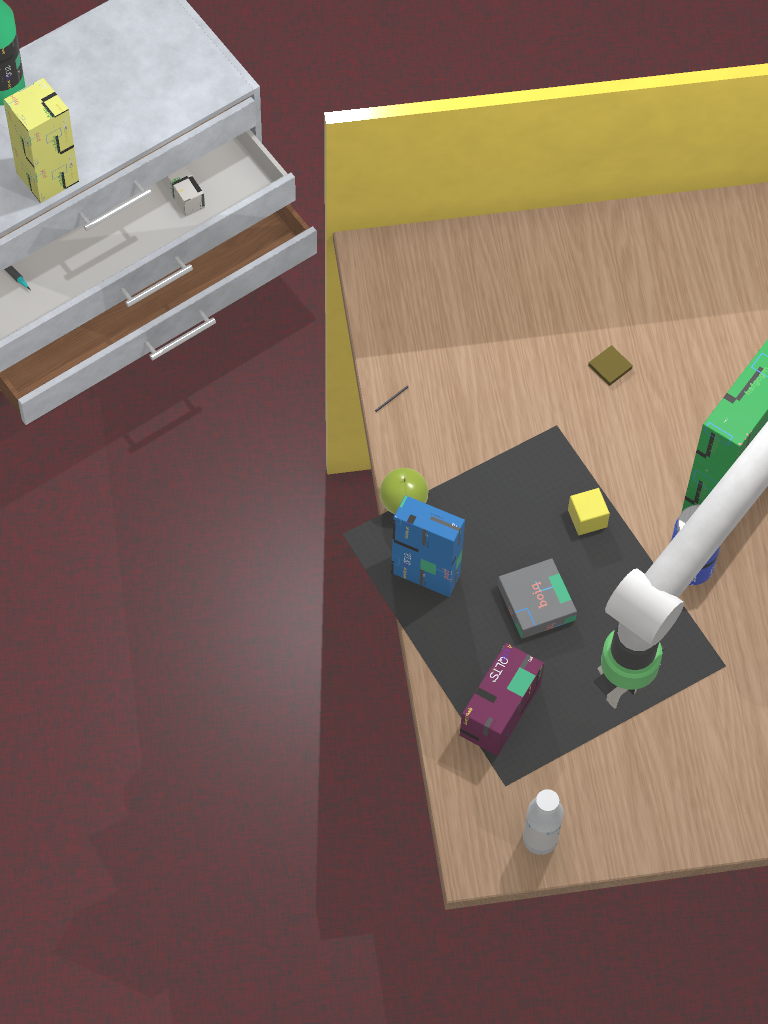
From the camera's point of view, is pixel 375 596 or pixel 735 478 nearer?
pixel 735 478

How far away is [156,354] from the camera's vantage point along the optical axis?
4.574 m

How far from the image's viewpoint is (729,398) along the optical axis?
3.590 m

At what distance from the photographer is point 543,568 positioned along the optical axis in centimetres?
376.4

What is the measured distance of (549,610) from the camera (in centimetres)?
373.4

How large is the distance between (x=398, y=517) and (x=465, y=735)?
0.312 metres

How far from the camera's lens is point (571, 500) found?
3803mm

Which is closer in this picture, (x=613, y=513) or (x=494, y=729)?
(x=494, y=729)

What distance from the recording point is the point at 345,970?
4.306 m

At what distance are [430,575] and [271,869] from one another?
0.849 m

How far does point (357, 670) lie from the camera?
455.4cm

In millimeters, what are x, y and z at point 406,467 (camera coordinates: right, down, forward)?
(32, -64, 3871)

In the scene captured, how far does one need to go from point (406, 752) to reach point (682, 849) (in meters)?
0.954

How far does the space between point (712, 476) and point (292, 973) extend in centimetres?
117.7

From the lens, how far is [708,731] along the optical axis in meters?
3.685

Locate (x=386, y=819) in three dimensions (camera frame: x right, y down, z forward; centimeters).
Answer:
(0.4, 50.7, 442.8)

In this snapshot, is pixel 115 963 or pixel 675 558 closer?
pixel 675 558
